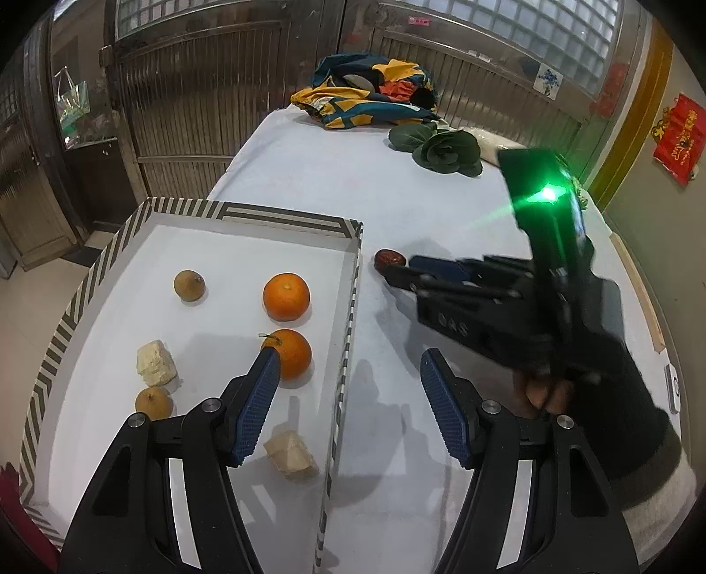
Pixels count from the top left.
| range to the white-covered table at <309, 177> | 32 cm. |
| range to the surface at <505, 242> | 30 cm. |
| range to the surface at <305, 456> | 12 cm. |
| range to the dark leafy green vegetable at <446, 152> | 40 cm. |
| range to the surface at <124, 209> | 106 cm. |
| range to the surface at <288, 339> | 16 cm. |
